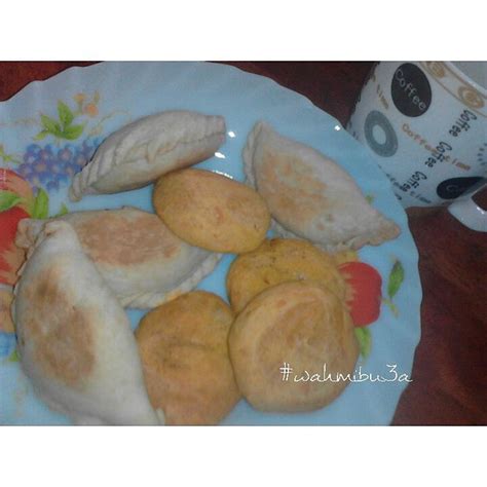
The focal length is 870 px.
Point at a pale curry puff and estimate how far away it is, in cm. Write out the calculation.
Pixel: (133, 254)
Edge pixels: (26, 219), (202, 276)
Size in the image = sqrt((202 - 26)^2 + (276 - 219)^2) = 185 px
Physical size: about 9.8 cm
Distance = focal length * physical size / size in the image = 870 * 9.8 / 185 = 46.1 cm
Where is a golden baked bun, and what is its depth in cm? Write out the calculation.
Pixel: (295, 344)
Edge pixels: (258, 409), (326, 288)
Size in the image = sqrt((326 - 258)^2 + (409 - 288)^2) = 139 px
Physical size: about 6.9 cm
Distance = focal length * physical size / size in the image = 870 * 6.9 / 139 = 43.2 cm
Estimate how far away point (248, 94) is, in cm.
51.0
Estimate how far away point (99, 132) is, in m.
0.49
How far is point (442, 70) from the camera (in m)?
0.42
